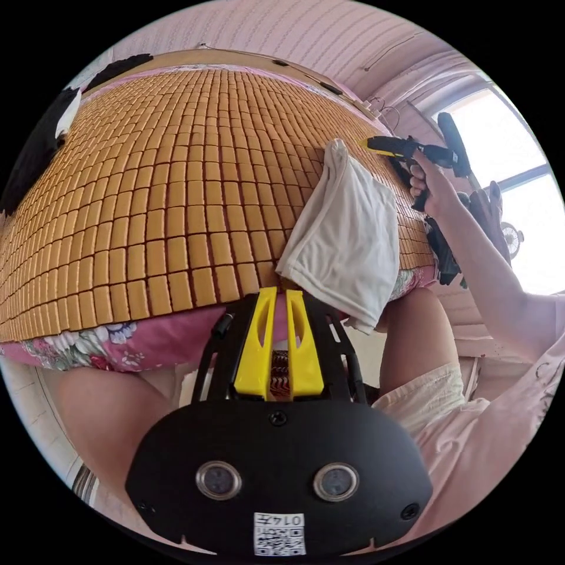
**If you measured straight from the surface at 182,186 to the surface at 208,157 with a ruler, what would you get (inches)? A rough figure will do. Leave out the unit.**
3

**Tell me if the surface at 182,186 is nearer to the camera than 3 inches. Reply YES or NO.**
NO.

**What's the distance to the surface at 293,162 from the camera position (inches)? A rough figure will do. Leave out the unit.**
10

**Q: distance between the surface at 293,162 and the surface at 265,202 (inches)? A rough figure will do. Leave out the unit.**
5

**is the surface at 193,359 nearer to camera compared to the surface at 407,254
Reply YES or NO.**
YES.

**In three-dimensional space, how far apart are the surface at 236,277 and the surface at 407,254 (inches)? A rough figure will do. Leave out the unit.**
18

